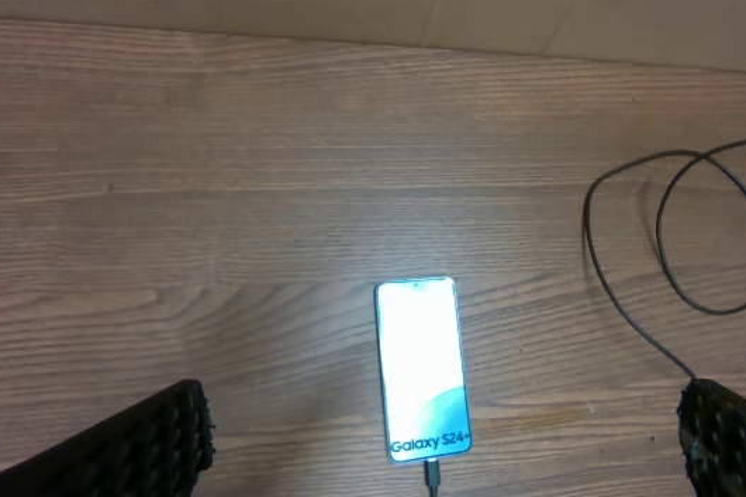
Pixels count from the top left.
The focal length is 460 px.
[request] For alignment with the phone near (x=421, y=355), what lateral step should the arm take?
[reply] Roughly 0.8 cm to the left.
[request] Forward distance along the approach axis, fingertips to the phone near (x=421, y=355)?
[reply] About 25.8 cm, forward only.
